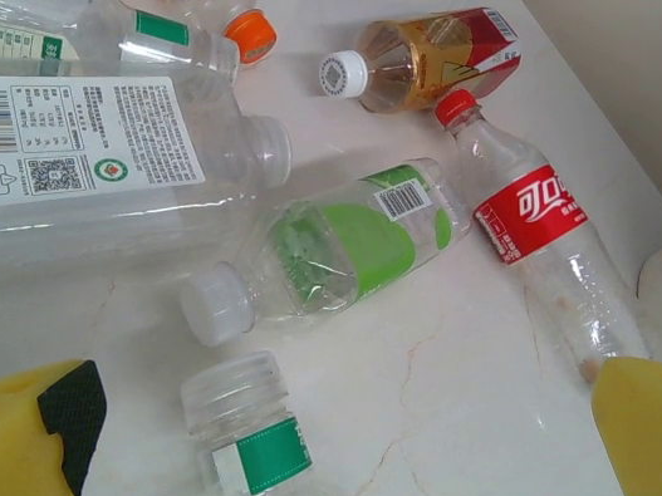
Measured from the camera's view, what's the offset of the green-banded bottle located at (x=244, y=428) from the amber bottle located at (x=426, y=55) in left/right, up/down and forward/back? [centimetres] left 9.3, then down 18.0, then back 15.4
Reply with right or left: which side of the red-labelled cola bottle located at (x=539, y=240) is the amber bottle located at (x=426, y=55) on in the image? left
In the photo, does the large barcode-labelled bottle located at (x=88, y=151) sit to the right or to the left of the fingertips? left
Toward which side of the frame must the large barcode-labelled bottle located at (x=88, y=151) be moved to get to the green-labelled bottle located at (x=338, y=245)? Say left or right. right
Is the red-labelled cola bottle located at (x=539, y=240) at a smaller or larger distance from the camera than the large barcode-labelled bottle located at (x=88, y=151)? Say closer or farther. farther
